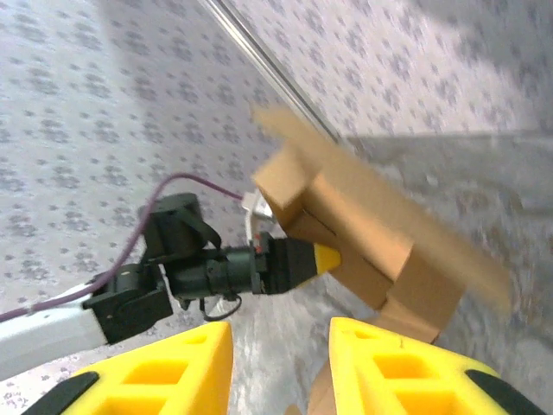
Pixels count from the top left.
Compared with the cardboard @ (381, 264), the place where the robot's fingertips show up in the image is lower.
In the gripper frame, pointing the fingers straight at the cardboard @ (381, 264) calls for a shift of 0.111 meters right and 0.136 meters down.
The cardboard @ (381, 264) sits 0.289 meters from the gripper's fingertips.
